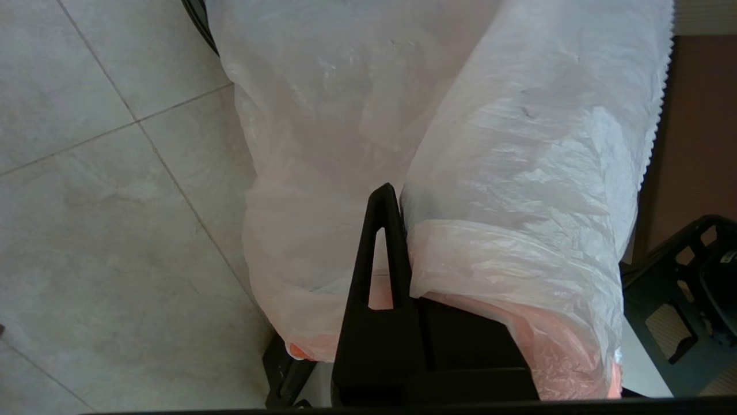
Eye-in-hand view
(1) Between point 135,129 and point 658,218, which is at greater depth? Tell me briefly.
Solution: That would be point 658,218.
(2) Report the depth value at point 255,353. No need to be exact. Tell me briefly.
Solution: It's 29in away.
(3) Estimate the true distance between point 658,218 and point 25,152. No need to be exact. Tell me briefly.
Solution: Around 62in, point to point.
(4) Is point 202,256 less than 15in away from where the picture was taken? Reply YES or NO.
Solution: NO
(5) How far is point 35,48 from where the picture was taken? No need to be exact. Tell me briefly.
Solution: Approximately 17in.
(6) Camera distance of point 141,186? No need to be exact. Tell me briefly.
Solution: It's roughly 21in from the lens.
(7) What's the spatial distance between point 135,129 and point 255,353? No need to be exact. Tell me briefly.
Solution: Approximately 18in.
